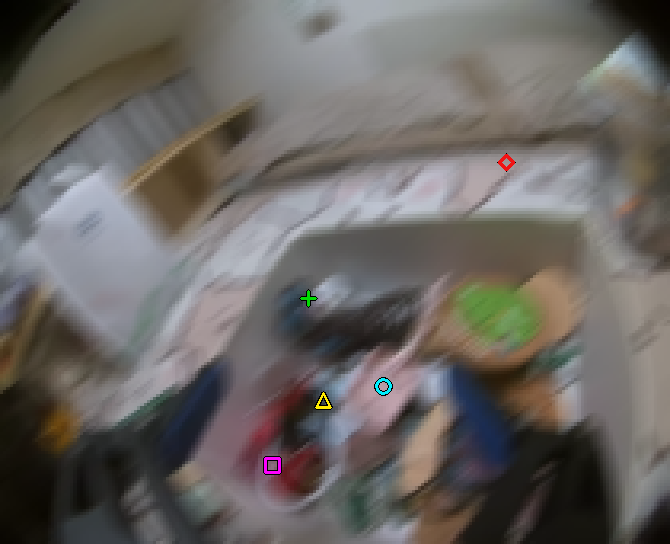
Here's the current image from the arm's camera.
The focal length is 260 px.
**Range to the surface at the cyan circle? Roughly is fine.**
19 centimetres.

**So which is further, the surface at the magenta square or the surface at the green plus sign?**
The surface at the green plus sign.

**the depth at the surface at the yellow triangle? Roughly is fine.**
21 centimetres.

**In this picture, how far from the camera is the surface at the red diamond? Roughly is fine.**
38 centimetres.

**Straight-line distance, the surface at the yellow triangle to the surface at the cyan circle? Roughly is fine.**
6 centimetres.

